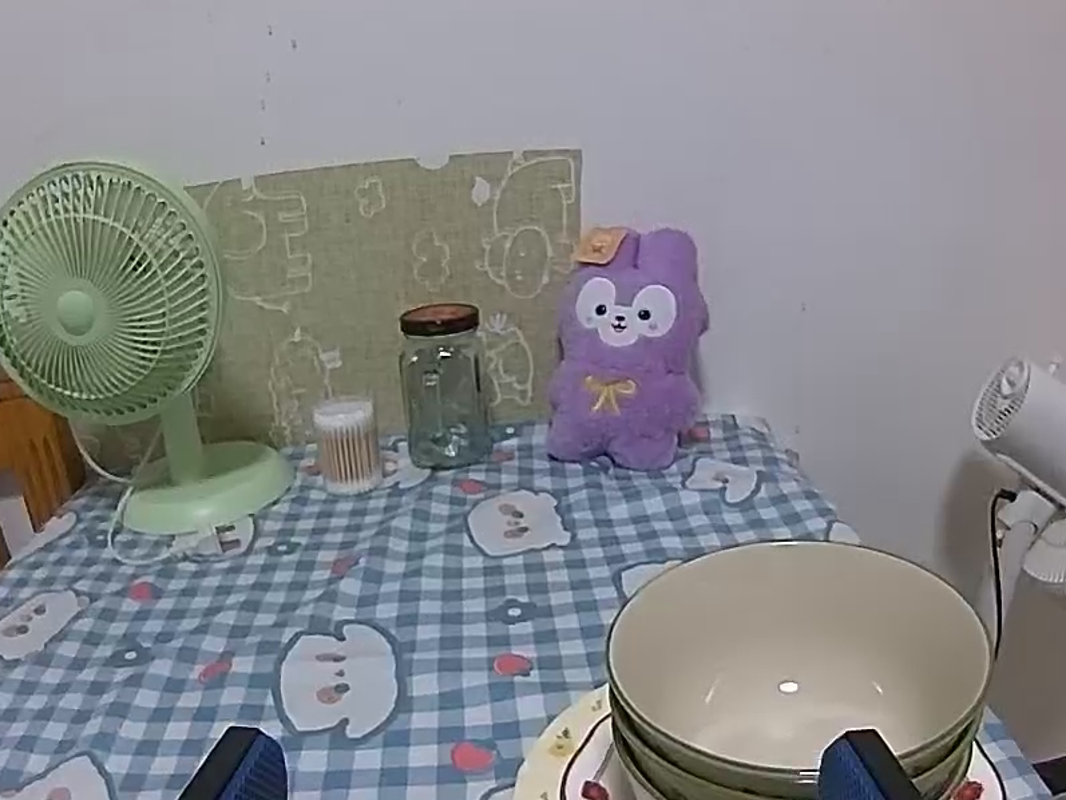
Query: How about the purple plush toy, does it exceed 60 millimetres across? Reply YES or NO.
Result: YES
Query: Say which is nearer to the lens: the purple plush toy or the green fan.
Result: green fan
